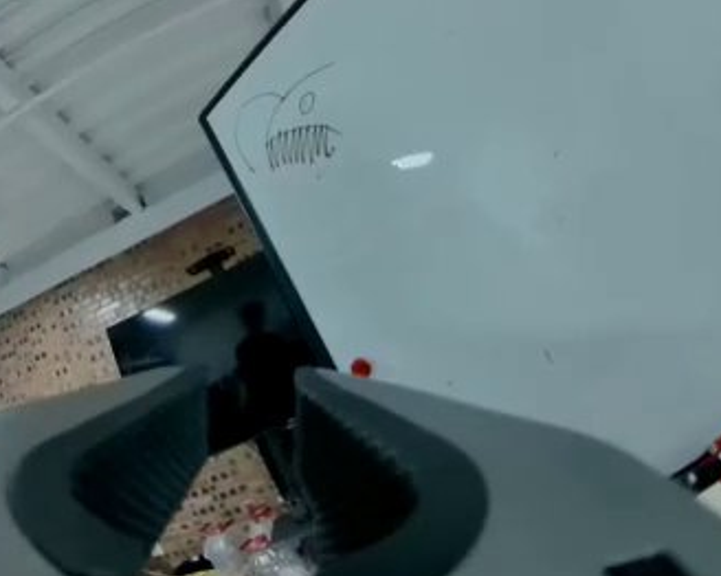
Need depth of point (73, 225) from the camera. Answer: 2.05 m
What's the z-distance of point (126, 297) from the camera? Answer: 2.00 m
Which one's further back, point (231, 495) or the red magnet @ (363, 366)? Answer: point (231, 495)
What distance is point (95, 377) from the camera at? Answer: 1.87 m
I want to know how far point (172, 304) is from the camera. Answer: 1.33 m
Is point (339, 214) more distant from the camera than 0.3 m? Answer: yep
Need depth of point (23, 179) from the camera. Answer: 1.34 m
